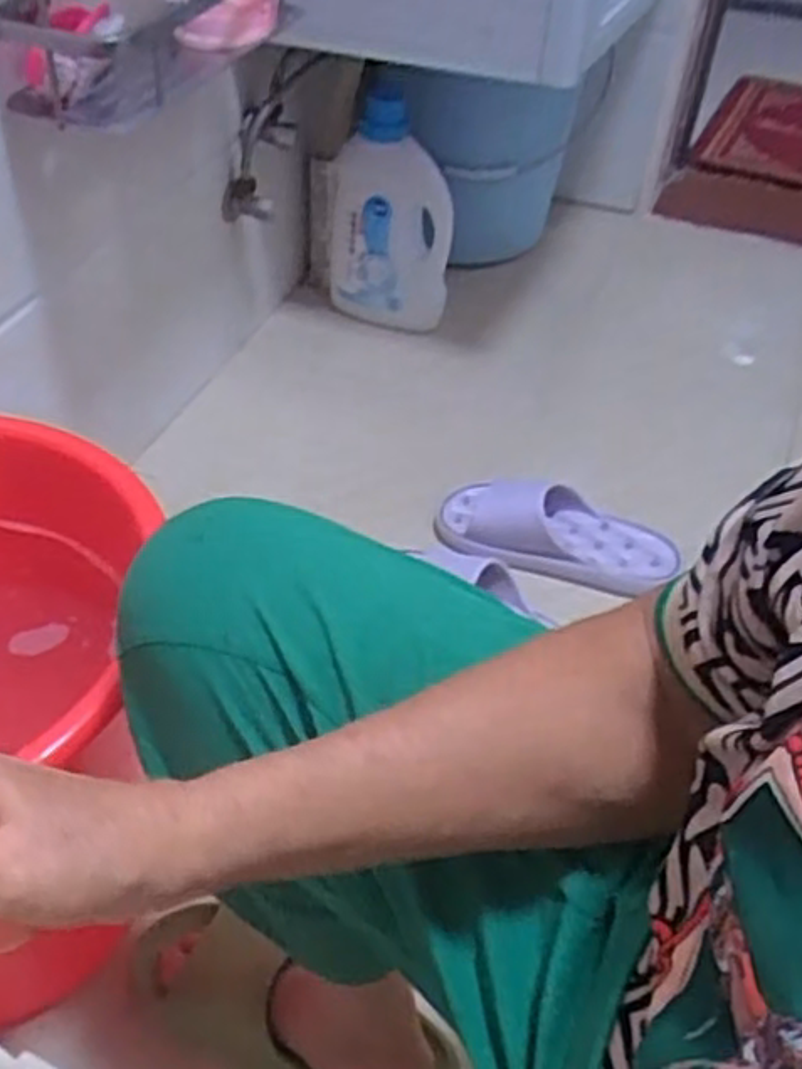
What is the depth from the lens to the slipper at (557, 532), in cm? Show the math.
Edges: (442, 502), (681, 566)
Actual size across the view ≈ 27.0 cm
Size in the image = √((681 − 442)² + (566 − 502)²) = 247 px
Focal length ≈ 1020 px
Distance from the camera = focal length × actual size / size in the image = 1020 × 27.0 / 247 = 111.5 cm
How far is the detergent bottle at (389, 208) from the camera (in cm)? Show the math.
Edges: (390, 84), (384, 327)
Actual size across the view ≈ 32.5 cm
Size in the image = √((390 − 384)² + (327 − 84)²) = 243 px
Distance from the camera = focal length × actual size / size in the image = 1020 × 32.5 / 243 = 136.4 cm
